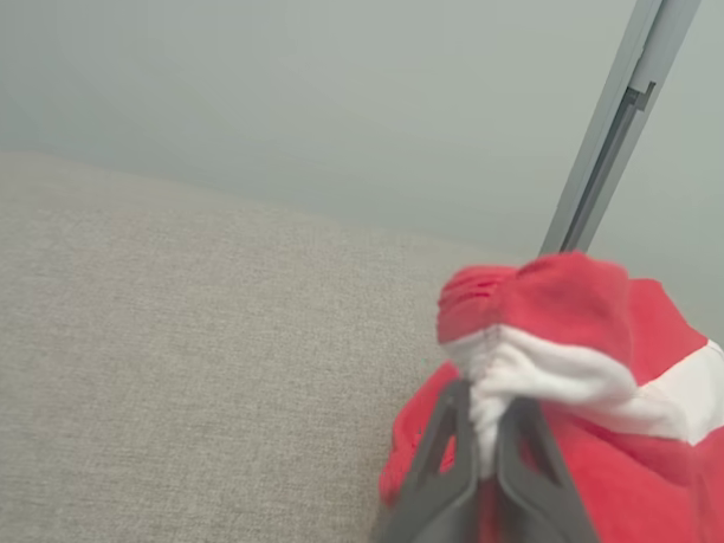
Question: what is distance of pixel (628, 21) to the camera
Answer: It's about 655 millimetres away.

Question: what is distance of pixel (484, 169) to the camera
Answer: It's about 717 millimetres away.

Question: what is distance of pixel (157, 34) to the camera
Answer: It's about 653 millimetres away.

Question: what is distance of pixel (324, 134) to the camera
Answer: It's about 697 millimetres away.

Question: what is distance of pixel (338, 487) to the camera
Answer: It's about 210 millimetres away.

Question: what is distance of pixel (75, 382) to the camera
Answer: It's about 237 millimetres away.

